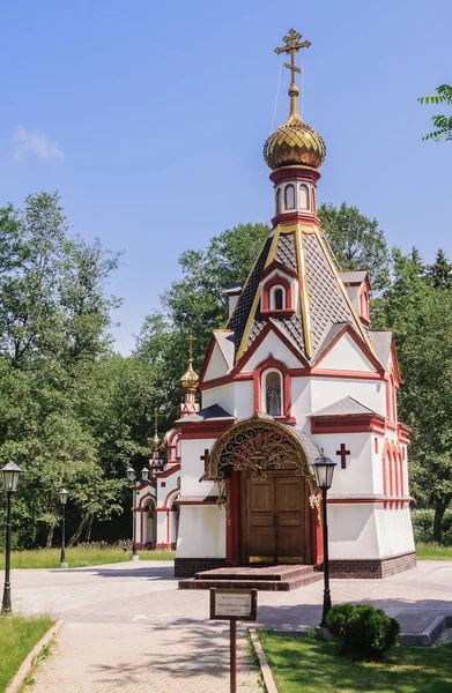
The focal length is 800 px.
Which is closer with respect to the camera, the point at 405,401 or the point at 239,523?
the point at 239,523

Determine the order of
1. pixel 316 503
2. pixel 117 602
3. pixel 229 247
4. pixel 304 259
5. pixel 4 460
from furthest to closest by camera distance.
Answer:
pixel 229 247 > pixel 4 460 > pixel 304 259 > pixel 316 503 > pixel 117 602

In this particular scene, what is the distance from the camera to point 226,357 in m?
21.5

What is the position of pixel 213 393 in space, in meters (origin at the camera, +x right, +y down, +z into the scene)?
(-0.35, 1.27, 21.88)

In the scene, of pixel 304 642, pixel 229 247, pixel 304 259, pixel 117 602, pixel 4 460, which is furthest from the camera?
pixel 229 247

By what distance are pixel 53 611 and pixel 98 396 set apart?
89.5ft

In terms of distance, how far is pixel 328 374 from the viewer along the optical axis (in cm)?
2044

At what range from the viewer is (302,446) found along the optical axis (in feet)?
59.7

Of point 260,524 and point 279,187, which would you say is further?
point 279,187

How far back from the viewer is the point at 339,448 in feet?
64.6

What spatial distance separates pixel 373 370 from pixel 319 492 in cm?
397

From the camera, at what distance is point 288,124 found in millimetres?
23750

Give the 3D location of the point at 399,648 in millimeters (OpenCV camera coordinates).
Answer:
(2257, 3935, 10469)

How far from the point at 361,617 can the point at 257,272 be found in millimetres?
13981

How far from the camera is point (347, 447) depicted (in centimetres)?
1967

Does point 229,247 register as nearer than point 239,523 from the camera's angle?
No

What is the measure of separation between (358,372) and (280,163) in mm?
6827

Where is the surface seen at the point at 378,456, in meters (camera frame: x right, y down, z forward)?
(3.84, 2.78, 20.25)

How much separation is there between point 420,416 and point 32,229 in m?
19.3

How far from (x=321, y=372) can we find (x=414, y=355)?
1499 cm

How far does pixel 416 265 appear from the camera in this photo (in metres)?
43.3

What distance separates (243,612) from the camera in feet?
25.3

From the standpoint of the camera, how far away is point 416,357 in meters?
34.3
